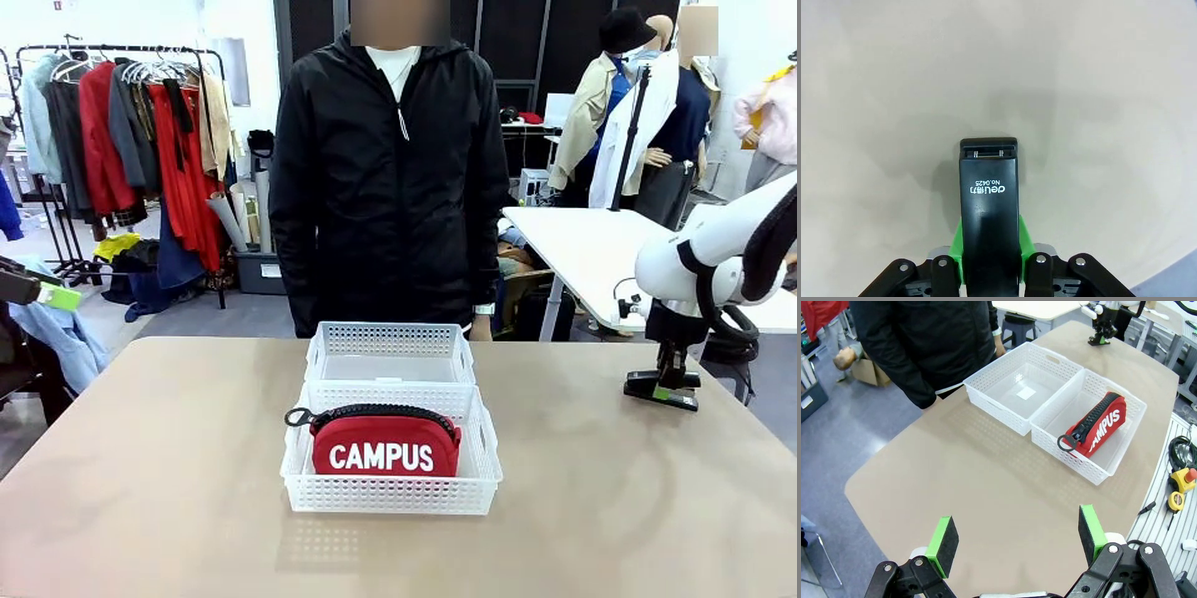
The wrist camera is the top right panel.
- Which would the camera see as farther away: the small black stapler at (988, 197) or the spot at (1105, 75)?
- The spot at (1105, 75)
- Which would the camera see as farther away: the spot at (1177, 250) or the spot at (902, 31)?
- The spot at (1177, 250)
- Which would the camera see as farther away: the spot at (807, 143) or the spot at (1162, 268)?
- The spot at (1162, 268)
